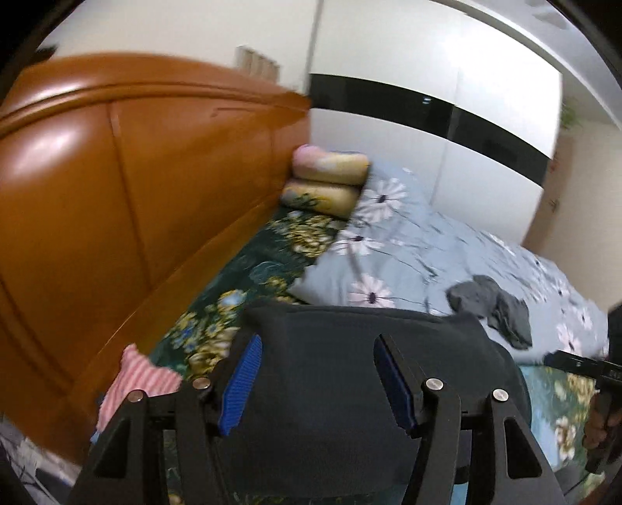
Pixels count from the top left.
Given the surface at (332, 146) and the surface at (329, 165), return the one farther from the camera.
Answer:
The surface at (332, 146)
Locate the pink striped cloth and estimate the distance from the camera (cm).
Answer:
(136, 381), 32.0 centimetres
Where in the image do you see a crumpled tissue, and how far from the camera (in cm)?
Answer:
Not in this picture
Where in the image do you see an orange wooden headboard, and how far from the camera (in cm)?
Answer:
(136, 202), 32.9 centimetres
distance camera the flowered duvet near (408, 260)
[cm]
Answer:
Roughly 79.2 centimetres
